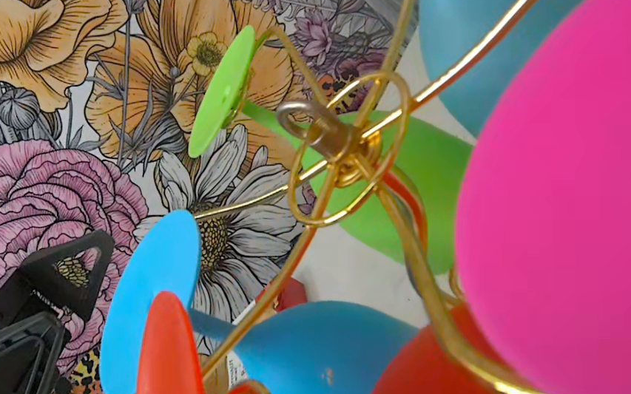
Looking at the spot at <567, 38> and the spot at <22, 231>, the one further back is the spot at <22, 231>.
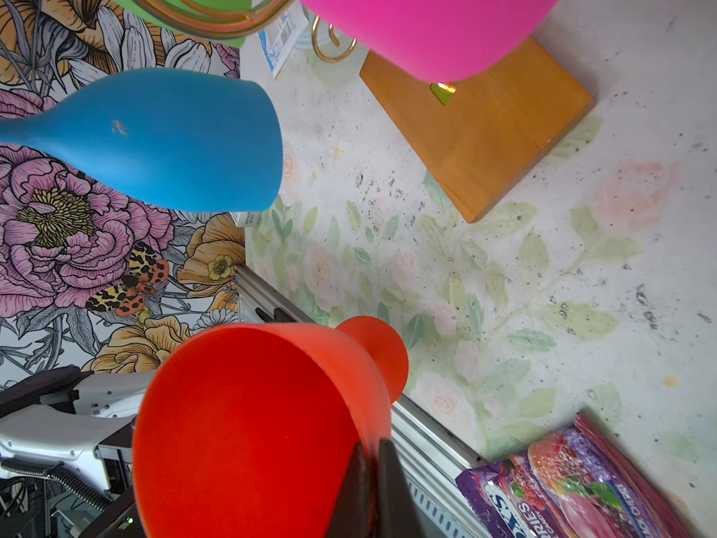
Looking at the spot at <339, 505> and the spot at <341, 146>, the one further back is the spot at <341, 146>.
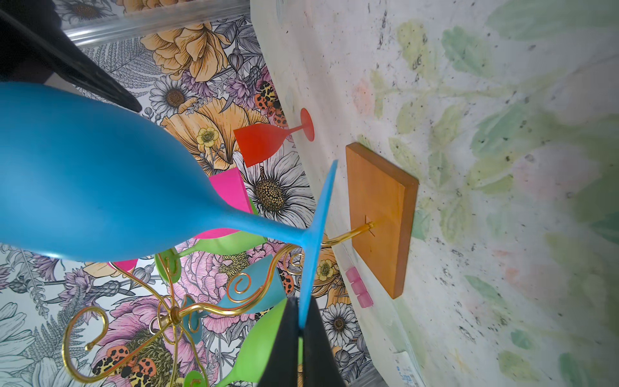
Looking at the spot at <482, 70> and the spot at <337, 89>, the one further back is the spot at <337, 89>.
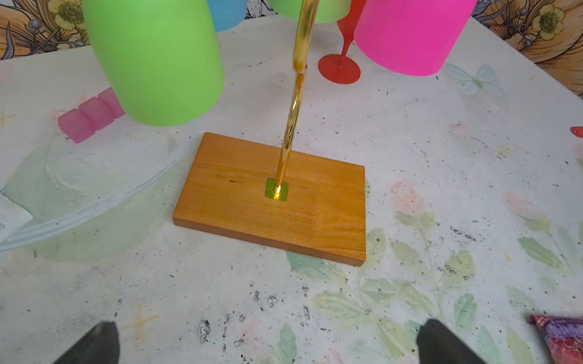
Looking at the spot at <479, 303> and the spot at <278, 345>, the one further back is the spot at <479, 303>.
